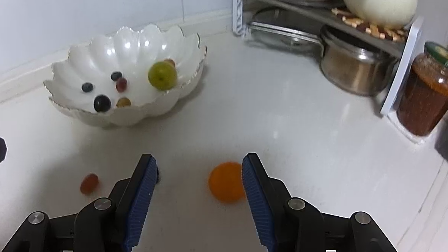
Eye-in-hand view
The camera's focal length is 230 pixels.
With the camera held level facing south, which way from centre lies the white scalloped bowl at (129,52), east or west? East.
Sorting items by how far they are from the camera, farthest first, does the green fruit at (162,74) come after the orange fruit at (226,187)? No.
